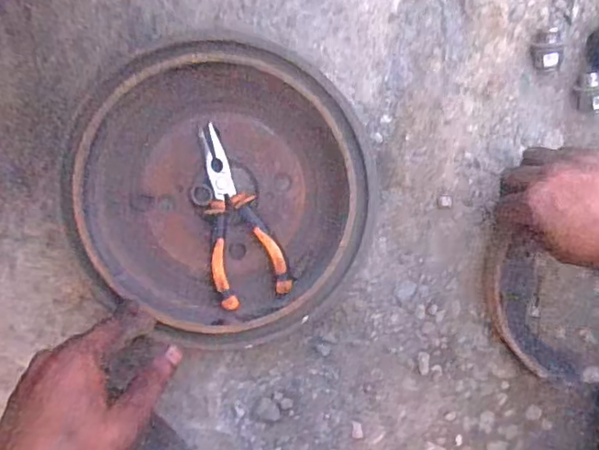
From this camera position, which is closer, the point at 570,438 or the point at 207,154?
the point at 207,154

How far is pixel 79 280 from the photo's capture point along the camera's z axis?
488mm

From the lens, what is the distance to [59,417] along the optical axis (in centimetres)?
30.9

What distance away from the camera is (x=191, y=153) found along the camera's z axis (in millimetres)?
474

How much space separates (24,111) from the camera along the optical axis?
48.4cm

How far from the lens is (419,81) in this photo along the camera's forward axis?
490 millimetres

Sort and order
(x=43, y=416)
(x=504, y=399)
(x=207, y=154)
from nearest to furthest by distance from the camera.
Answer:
(x=43, y=416)
(x=207, y=154)
(x=504, y=399)

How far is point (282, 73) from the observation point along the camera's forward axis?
1.403 feet

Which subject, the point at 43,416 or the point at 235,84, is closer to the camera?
the point at 43,416

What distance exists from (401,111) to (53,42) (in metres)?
0.299

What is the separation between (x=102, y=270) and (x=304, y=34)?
251mm

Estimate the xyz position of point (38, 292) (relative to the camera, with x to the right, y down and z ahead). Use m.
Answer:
(-0.219, 0.057, 0.488)

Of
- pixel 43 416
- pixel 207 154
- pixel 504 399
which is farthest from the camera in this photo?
pixel 504 399

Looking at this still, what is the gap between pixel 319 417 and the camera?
1.684 ft

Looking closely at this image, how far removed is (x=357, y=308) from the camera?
507 mm

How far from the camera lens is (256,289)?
47.4 centimetres

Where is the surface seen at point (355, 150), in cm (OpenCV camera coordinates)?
(4.4, -5.8, 43.8)

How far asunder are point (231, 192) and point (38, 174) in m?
0.165

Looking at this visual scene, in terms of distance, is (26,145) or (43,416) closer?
(43,416)

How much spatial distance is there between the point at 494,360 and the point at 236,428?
0.243 meters

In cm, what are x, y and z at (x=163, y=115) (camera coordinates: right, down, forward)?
(-11.1, -9.0, 46.9)

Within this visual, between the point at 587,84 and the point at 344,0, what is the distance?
0.226m

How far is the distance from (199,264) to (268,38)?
199mm
